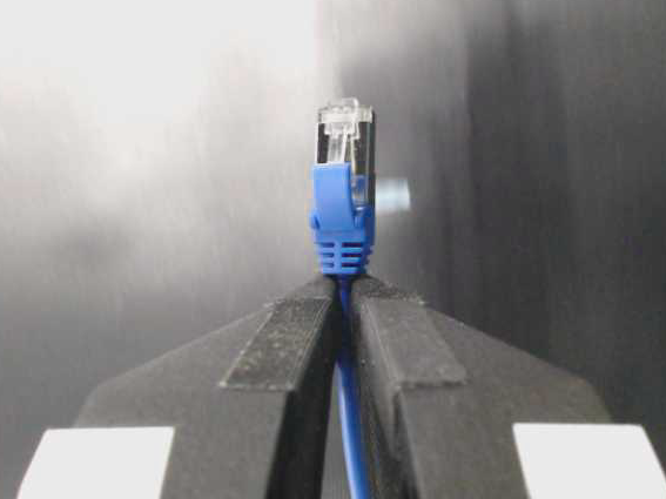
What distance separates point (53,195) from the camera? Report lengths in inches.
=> 9.3 inches
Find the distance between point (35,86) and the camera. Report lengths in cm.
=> 24.5 centimeters
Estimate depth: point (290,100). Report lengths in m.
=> 0.229 meters
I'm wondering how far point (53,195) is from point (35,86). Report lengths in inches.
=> 1.5 inches
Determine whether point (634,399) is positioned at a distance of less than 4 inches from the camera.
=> no
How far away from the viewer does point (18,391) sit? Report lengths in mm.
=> 225 millimeters
